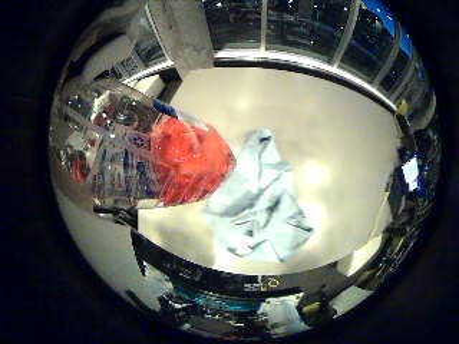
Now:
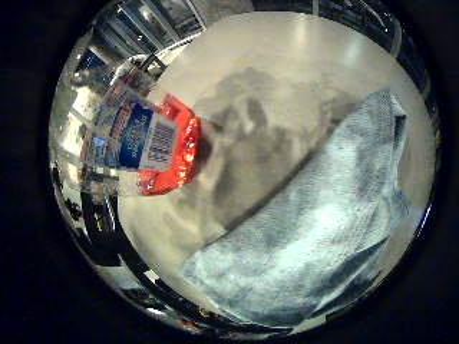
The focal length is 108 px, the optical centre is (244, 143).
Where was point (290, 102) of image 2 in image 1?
[229, 141]
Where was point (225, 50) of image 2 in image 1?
[201, 114]
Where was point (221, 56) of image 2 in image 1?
[200, 119]
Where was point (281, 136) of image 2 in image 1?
[228, 153]
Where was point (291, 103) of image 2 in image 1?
[230, 141]
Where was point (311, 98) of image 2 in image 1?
[236, 138]
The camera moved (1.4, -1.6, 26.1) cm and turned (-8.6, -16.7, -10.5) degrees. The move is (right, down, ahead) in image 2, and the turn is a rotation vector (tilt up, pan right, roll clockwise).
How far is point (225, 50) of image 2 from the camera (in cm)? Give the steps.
In image 1: (201, 114)
Lens distortion: too large to triangulate
Depth by eye ~ 17.6 cm
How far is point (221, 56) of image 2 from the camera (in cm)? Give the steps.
In image 1: (200, 119)
Lens distortion: too large to triangulate
Depth by eye ~ 17.3 cm
